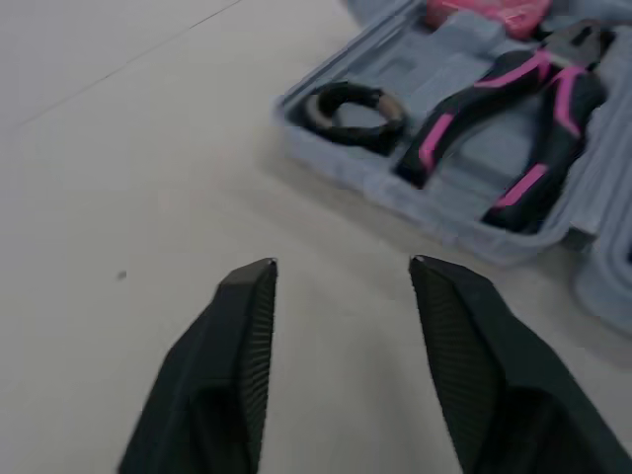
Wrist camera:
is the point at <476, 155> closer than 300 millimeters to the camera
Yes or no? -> Yes.
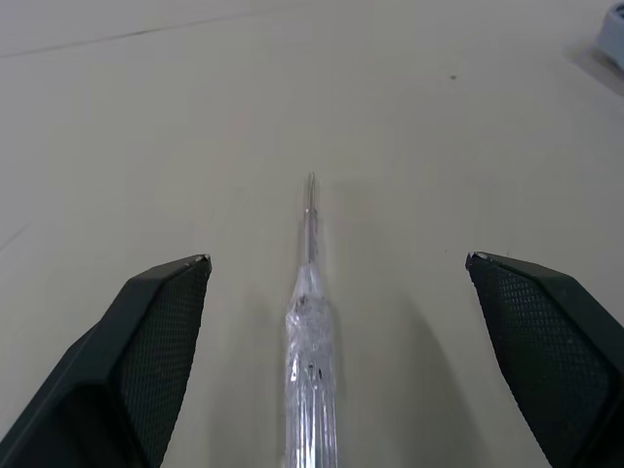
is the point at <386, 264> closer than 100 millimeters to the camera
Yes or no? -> No.
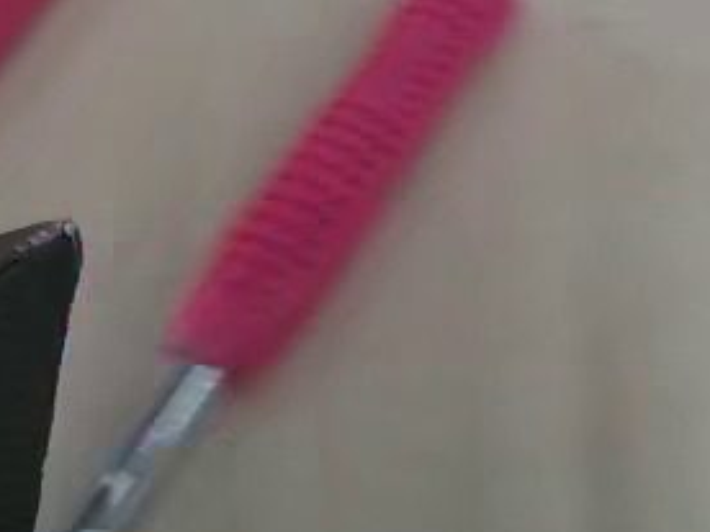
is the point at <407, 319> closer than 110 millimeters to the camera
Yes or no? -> No.
